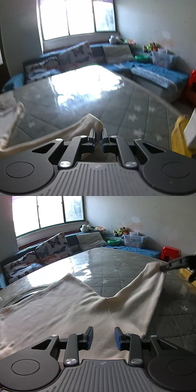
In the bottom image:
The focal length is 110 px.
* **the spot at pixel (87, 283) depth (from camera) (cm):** 34.2
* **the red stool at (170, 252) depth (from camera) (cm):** 138.6
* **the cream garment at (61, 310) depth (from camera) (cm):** 25.2
